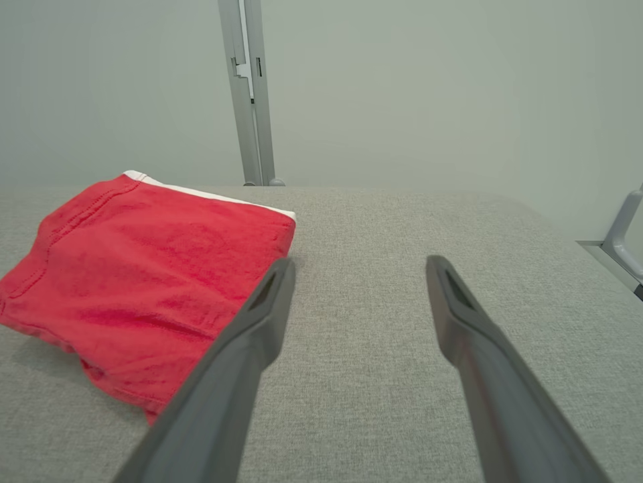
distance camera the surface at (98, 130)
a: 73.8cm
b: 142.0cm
a
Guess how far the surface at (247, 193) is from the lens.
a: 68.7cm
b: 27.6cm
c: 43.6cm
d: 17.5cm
c
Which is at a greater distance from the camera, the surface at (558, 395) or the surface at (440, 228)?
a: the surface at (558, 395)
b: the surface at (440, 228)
b
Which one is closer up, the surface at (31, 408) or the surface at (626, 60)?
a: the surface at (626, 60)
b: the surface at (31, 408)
b
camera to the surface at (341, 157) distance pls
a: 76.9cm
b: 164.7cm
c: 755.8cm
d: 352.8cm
a
